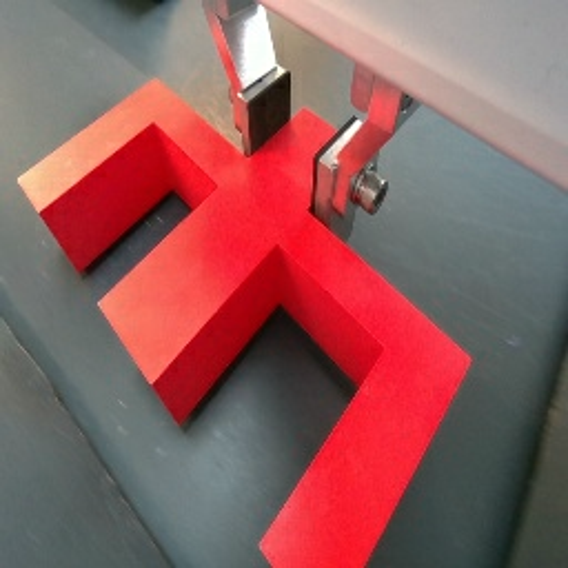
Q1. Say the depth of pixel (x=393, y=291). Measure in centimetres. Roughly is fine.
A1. Its depth is about 12 centimeters.

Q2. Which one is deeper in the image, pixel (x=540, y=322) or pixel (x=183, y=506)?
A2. Pixel (x=540, y=322) is deeper.

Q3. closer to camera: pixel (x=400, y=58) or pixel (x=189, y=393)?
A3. Pixel (x=400, y=58) is closest.

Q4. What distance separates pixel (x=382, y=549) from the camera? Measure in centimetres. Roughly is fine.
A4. 11 centimeters.

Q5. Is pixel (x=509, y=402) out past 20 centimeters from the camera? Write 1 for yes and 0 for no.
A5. 0

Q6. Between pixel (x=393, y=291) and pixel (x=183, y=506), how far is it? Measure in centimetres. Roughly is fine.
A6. Best guess: 9 centimeters.

